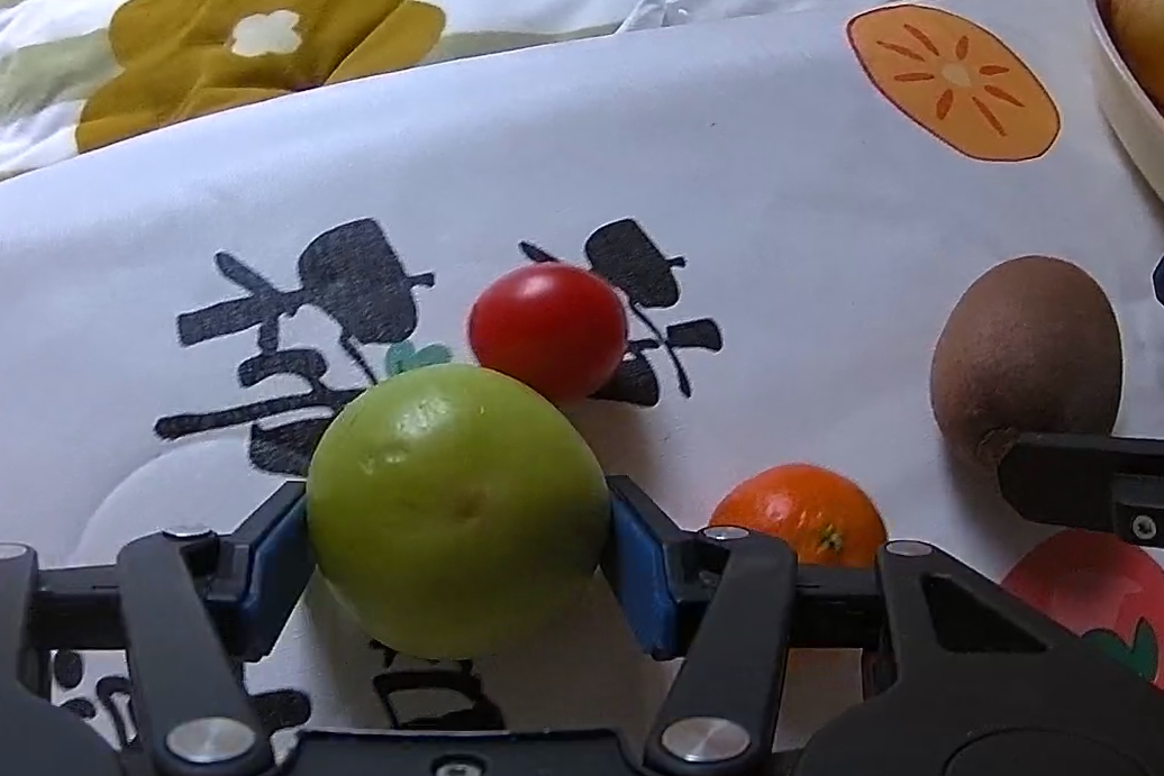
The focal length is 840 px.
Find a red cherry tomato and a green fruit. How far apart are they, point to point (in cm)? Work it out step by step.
Red cherry tomato: at (551, 328), depth ≈ 16.9 cm
Green fruit: at (457, 505), depth ≈ 11.9 cm
Gap in the image plane ≈ 3.1 cm
Depth gap = 16.9 − 11.9 = 5.0 cm
Straight-line distance = √(gap in the image plane² + depth gap²) = √(3.1² + 5.0²) = 5.9 cm
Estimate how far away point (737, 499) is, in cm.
14.8
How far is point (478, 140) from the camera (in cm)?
23.0
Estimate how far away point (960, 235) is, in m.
0.21
